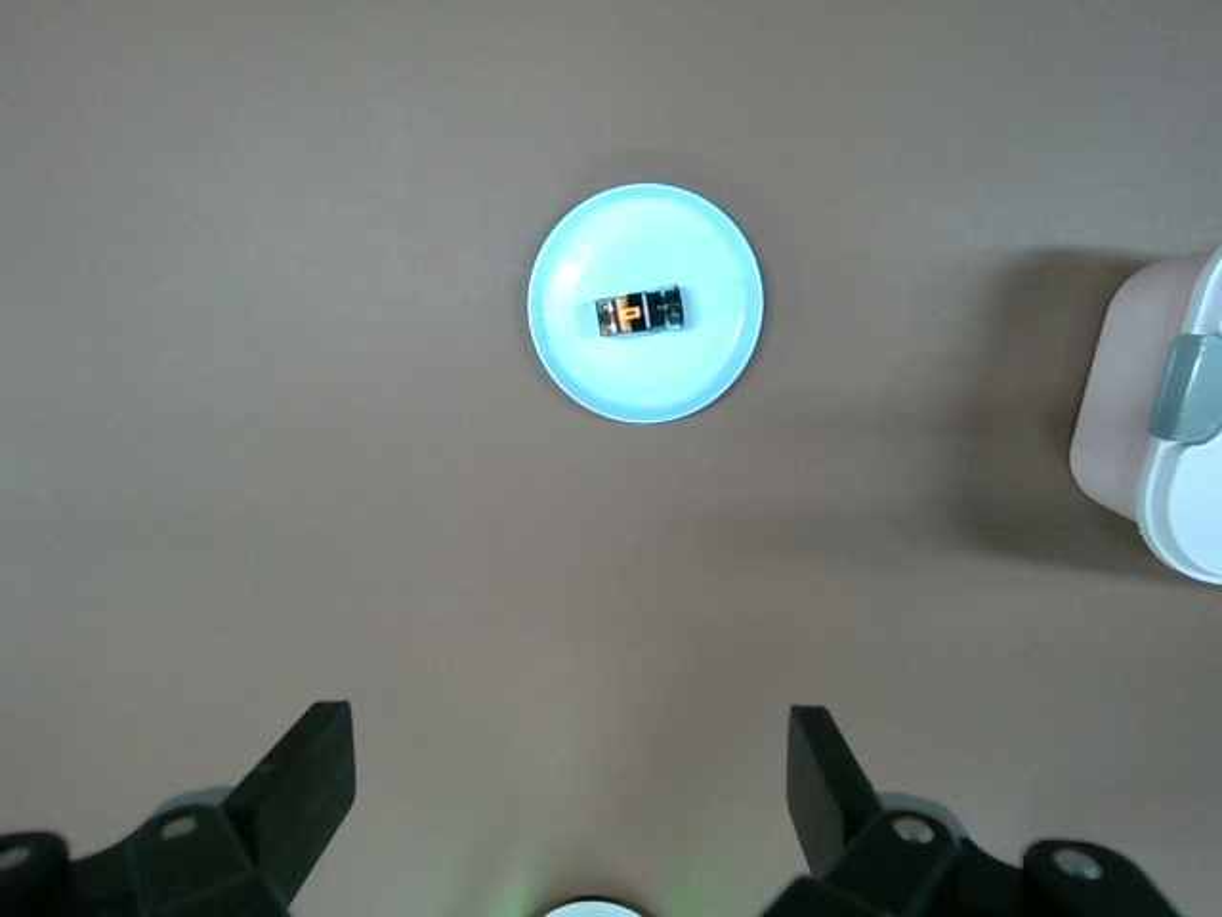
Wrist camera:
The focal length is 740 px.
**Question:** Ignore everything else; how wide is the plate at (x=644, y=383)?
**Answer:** roughly 0.186 m

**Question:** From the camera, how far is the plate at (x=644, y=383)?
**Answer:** roughly 0.607 m

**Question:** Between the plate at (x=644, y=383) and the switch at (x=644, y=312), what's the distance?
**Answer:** roughly 0.064 m

